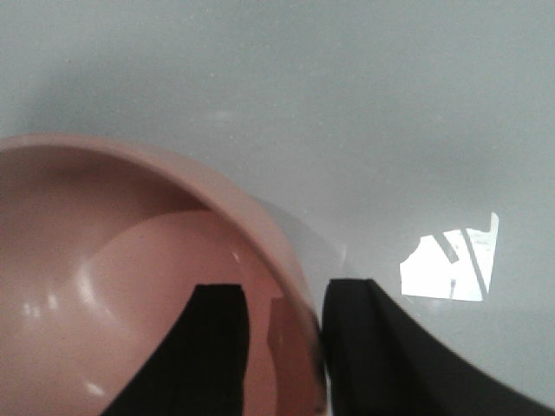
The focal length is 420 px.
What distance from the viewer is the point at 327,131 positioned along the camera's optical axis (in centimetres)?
15.4

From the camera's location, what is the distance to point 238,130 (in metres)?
0.162

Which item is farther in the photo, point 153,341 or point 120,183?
point 153,341

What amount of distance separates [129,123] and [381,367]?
0.436ft

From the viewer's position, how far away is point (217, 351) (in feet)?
0.272

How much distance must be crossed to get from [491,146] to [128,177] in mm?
120

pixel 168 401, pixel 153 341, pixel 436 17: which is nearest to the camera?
pixel 168 401

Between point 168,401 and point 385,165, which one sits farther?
point 385,165

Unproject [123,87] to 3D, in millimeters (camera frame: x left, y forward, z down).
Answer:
(60, 164, -43)

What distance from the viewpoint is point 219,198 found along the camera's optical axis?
152mm

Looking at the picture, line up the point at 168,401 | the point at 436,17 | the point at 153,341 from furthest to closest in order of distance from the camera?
the point at 153,341, the point at 436,17, the point at 168,401

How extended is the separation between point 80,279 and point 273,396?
83 millimetres

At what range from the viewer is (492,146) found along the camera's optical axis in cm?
14.3

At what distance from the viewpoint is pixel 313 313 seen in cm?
13.2

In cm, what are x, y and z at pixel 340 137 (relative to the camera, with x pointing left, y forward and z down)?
(-2.1, 15.3, -2.2)

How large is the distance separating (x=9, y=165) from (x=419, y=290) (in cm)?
14.3

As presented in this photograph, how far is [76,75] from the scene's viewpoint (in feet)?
0.549

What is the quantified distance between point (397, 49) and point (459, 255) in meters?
0.076

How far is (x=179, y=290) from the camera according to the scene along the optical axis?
0.157m

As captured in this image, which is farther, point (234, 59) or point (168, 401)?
point (234, 59)

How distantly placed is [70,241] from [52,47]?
76 millimetres

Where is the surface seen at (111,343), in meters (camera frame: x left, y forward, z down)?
(0.063, 0.160, 0.054)

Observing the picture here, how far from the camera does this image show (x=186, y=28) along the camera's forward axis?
15.1 cm
